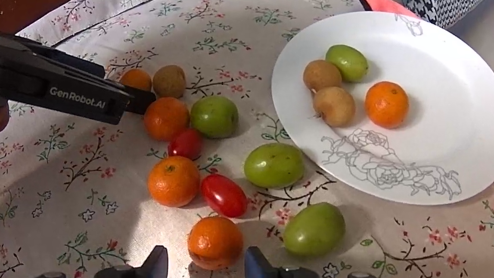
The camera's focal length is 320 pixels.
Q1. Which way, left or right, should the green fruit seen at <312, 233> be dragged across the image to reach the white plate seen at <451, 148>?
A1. right

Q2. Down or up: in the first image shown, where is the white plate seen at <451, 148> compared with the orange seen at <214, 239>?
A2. up

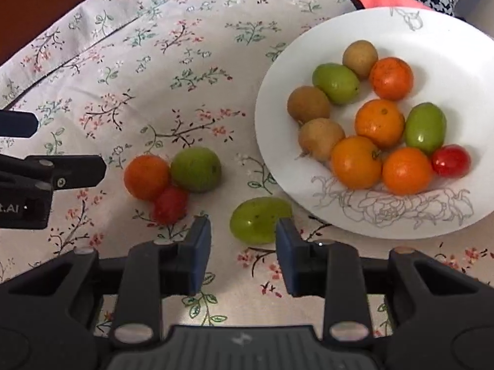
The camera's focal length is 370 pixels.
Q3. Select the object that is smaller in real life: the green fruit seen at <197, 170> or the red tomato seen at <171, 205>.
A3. the red tomato

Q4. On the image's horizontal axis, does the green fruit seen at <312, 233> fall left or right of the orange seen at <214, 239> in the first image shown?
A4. right

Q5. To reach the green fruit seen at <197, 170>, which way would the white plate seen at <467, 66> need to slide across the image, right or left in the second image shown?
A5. left

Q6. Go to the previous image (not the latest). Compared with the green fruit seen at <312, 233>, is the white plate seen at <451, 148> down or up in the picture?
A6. up

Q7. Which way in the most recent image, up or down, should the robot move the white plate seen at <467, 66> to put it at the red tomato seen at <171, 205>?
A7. down

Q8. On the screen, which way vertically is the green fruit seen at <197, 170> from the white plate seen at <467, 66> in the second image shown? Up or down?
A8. down

